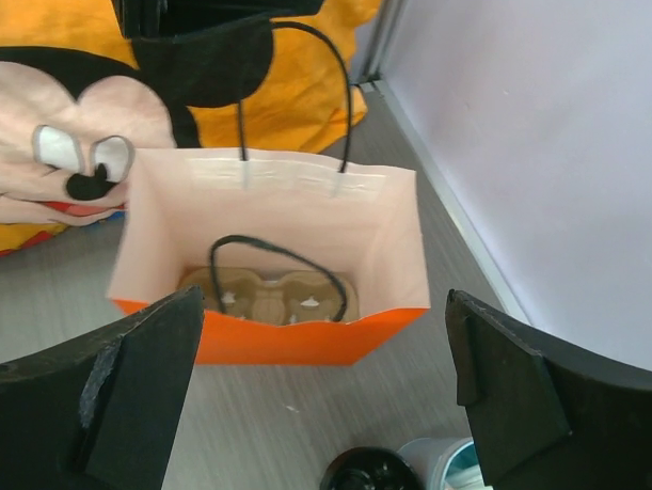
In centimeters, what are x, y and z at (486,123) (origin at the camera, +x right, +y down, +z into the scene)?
(22.0, -16.7, 57.1)

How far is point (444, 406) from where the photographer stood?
51.6cm

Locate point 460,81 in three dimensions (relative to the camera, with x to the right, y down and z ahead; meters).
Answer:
(0.192, -0.233, 0.592)

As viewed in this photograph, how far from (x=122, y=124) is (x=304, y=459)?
1.343ft

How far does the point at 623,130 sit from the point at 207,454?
0.55 m

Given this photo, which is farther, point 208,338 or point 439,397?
point 439,397

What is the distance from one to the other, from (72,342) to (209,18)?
0.403 feet

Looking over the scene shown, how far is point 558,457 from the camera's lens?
0.245 feet

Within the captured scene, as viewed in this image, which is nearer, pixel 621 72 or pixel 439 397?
pixel 621 72

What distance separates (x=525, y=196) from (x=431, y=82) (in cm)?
23.7

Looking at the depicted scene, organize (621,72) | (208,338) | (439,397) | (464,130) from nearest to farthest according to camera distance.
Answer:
1. (208,338)
2. (621,72)
3. (439,397)
4. (464,130)

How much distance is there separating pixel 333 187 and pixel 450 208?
35.6 centimetres

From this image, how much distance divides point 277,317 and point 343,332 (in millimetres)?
221

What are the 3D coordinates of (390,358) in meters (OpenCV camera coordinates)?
(0.082, 0.145, 0.532)

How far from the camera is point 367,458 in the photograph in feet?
1.27

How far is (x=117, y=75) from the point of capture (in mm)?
392

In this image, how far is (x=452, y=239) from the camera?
2.047 feet

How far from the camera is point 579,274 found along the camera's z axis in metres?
0.50

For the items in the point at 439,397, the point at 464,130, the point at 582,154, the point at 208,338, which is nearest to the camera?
the point at 208,338

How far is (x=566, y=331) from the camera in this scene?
54.7 centimetres

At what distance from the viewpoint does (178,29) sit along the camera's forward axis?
14.8cm

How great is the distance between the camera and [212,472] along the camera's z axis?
44.8cm

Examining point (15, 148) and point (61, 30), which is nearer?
point (61, 30)
